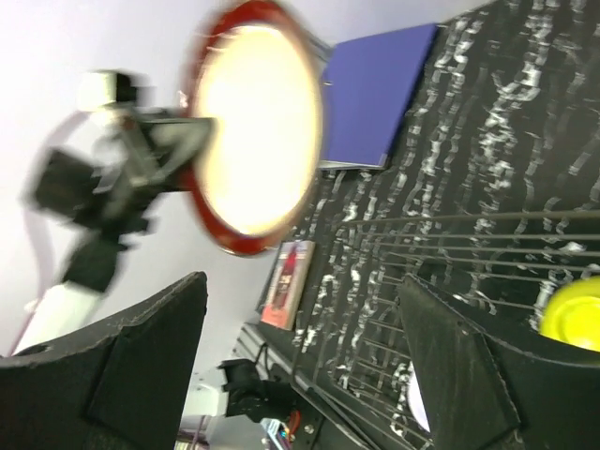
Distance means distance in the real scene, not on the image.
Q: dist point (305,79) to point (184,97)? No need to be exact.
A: Close to 16 centimetres.
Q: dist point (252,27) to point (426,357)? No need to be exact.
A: Close to 26 centimetres.
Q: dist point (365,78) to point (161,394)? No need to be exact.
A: Close to 82 centimetres.
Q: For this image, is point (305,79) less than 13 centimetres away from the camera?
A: no
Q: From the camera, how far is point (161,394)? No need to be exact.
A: Close to 10 centimetres.
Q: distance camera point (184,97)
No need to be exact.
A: It's roughly 35 centimetres from the lens.
